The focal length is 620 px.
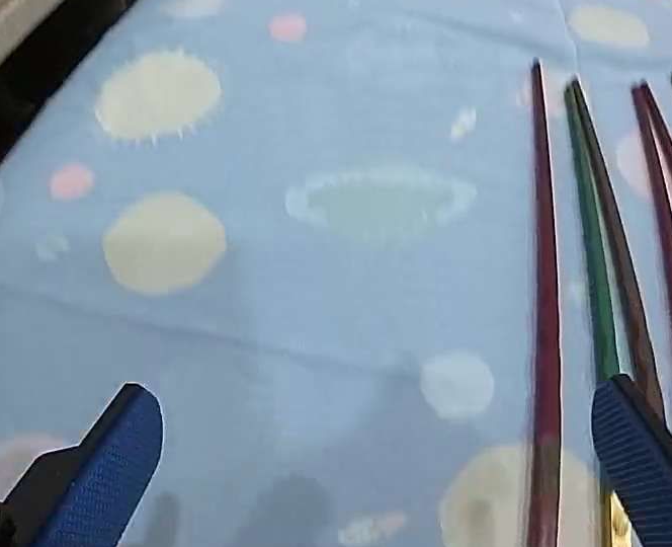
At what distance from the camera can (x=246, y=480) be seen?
180 millimetres

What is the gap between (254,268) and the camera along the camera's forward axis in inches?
8.90

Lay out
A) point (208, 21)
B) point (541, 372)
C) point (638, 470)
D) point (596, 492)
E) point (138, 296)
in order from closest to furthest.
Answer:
point (638, 470)
point (596, 492)
point (541, 372)
point (138, 296)
point (208, 21)

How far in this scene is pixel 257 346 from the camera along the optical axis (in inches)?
8.16

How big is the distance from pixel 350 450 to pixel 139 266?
10.4cm

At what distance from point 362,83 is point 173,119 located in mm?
91

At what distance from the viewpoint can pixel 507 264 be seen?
0.226 meters

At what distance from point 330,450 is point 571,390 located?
3.22 inches

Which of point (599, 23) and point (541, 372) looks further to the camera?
point (599, 23)

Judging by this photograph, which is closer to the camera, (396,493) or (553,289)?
(396,493)

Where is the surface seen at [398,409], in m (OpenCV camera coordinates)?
(0.019, 0.043, 0.194)

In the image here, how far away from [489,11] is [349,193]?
0.163 metres

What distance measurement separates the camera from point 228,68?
29.5 cm

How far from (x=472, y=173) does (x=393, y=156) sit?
34 mm

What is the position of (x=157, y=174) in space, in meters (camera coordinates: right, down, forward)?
(-0.076, -0.041, 0.254)

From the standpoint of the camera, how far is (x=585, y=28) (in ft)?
1.047

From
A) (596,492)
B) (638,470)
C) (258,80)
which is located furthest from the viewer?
(258,80)

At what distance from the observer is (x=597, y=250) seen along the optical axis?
225 millimetres

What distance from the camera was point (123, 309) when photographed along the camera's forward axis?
215 mm

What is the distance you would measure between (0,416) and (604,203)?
0.246 metres

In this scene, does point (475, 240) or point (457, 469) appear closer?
point (457, 469)

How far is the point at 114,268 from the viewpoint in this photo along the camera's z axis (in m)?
0.225

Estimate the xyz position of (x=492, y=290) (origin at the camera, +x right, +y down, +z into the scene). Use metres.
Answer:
(0.056, 0.006, 0.219)
